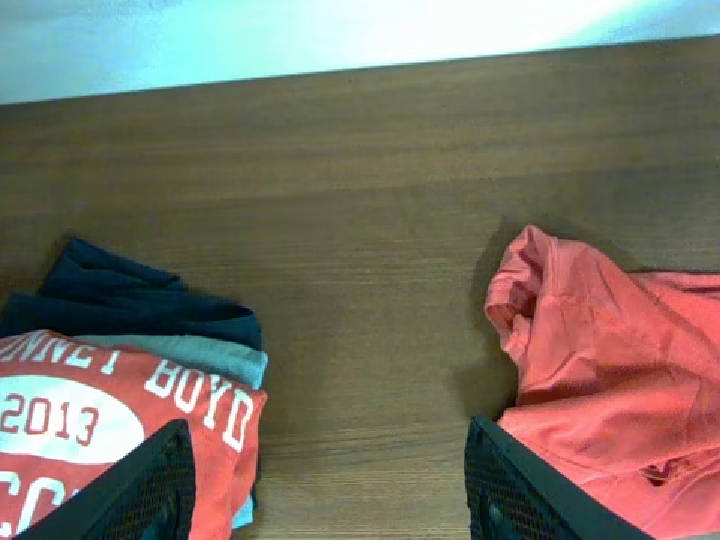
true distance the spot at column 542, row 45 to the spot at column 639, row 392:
37.3 cm.
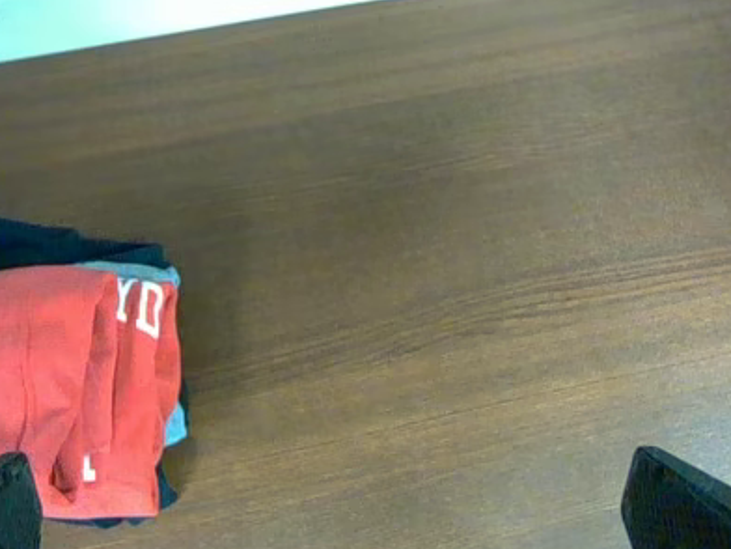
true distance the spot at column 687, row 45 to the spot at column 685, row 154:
15.3 cm.
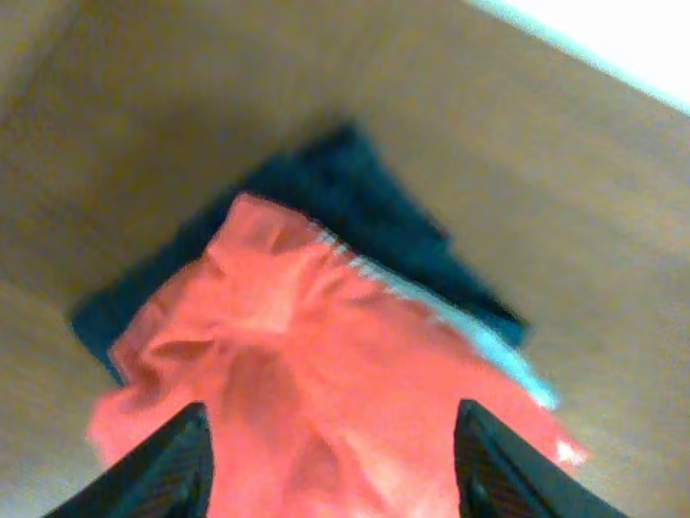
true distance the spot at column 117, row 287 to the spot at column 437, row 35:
36.1 cm.
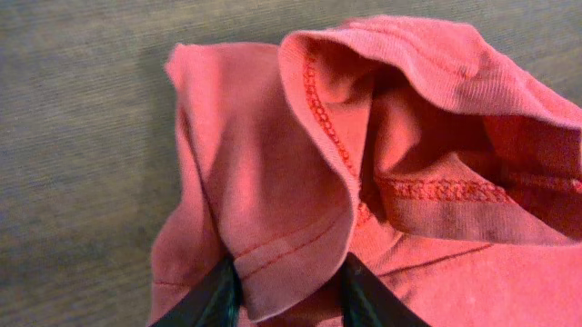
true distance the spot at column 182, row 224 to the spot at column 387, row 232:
7.0 cm.
